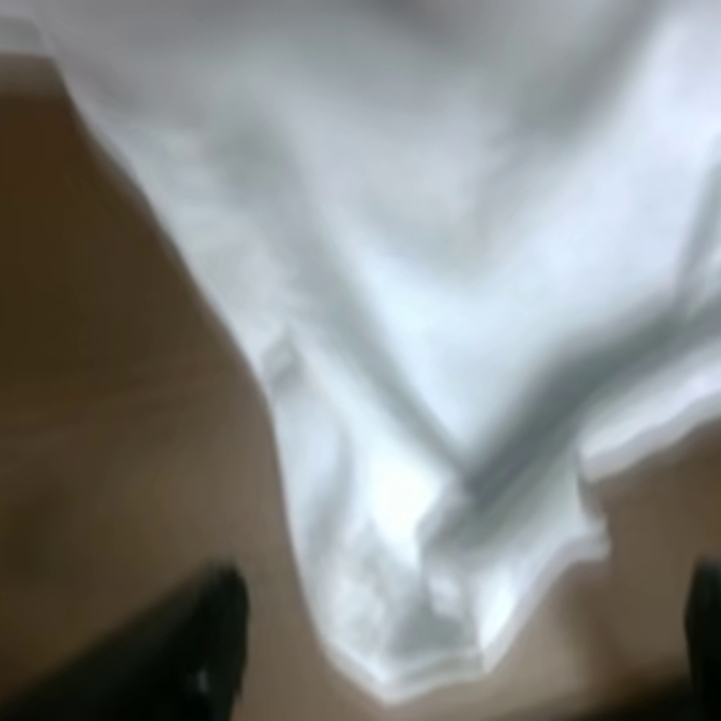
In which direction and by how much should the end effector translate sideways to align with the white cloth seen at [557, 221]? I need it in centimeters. 4 centimetres right
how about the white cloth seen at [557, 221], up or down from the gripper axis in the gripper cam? up
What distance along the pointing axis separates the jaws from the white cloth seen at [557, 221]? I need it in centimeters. 15 centimetres
